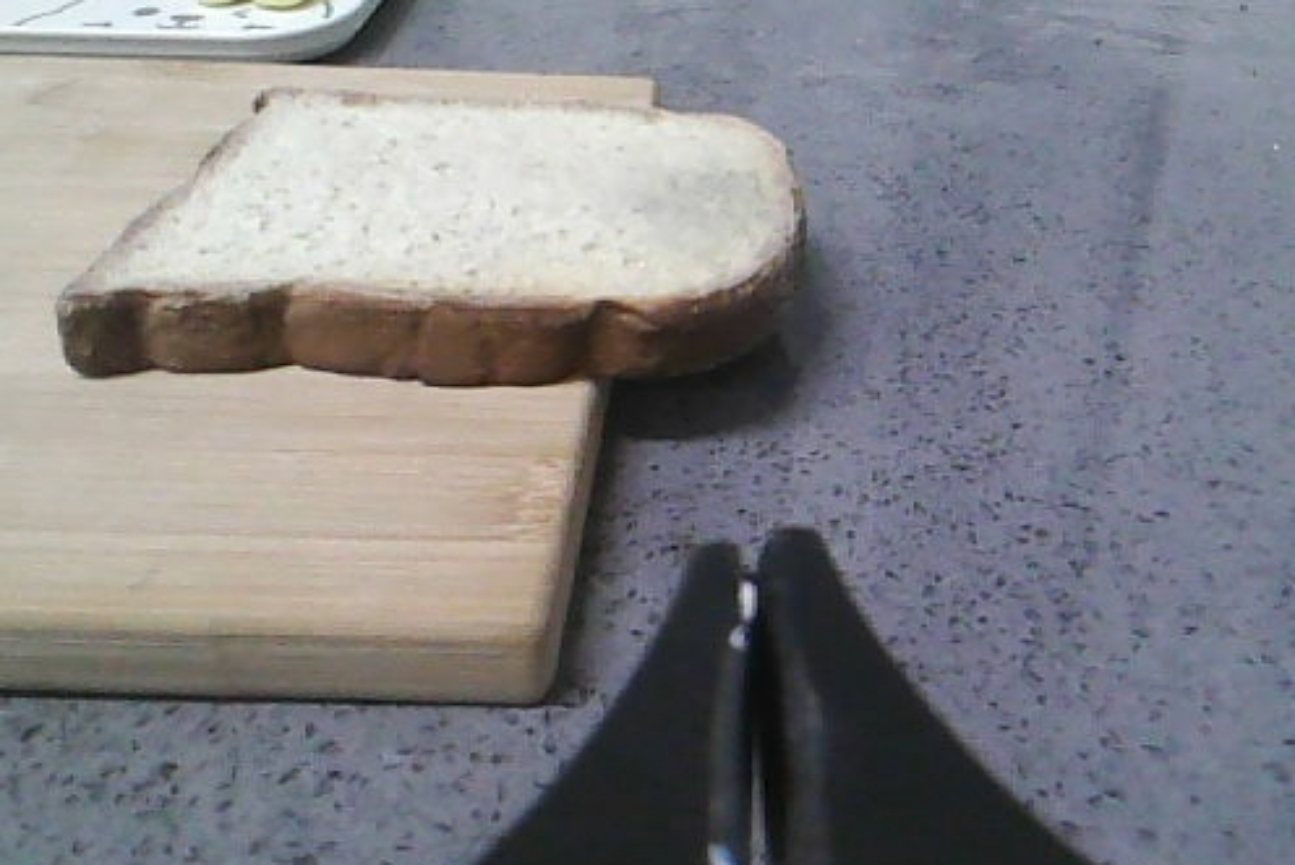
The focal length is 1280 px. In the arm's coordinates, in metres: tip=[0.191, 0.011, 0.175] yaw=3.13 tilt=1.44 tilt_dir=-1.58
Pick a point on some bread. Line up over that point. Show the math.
Bread: at (442, 241)
Spot straight below the gripper: below the image
Error right in the image ≈ -0.067 m
Error up in the image ≈ 0.153 m
Image right, in the arm's axes = (cos(yaw), sin(yaw)) = (cos(3.13), sin(3.13)) = (-1.000, 0.012)
Image up, in the arm's axes = (-sin(yaw), cos(yaw)) = (-0.012, -1.000)
Move = error right * image right + error up * image up = -0.067 * (-1.000, 0.012) + 0.153 * (-0.012, -1.000) = (0.065, -0.154) m
Goal = tip + move = (0.191, 0.011) + (0.065, -0.154) = (0.256, -0.143) m
Distance to move = sqrt(0.065^2 + (-0.154)^2) = 0.167 m
Lined up before moving (within 0.02 m)? 0.167 >= 0.02, so no
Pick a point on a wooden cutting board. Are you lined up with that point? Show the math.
Wooden cutting board: at (272, 534)
Spot straight below the gripper: below the image
Error right in the image ≈ -0.081 m
Error up in the image ≈ 0.079 m
Image right, in the arm's axes = (cos(yaw), sin(yaw)) = (cos(3.13), sin(3.13)) = (-1.000, 0.012)
Image up, in the arm's axes = (-sin(yaw), cos(yaw)) = (-0.012, -1.000)
Move = error right * image right + error up * image up = -0.081 * (-1.000, 0.012) + 0.079 * (-0.012, -1.000) = (0.080, -0.080) m
Goal = tip + move = (0.191, 0.011) + (0.080, -0.080) = (0.271, -0.069) m
Distance to move = sqrt(0.080^2 + (-0.080)^2) = 0.113 m
Lined up (within 0.02 m)? 0.113 >= 0.02, so no
